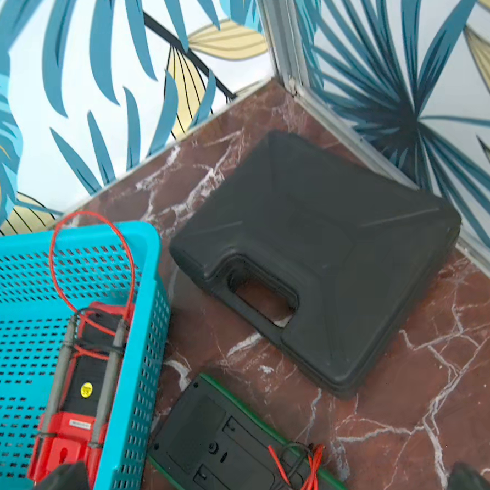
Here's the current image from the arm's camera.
the black carrying case near 304,224 width, estimated: 22.8 cm
the black carrying case near 304,224 distance from lens: 36.2 cm
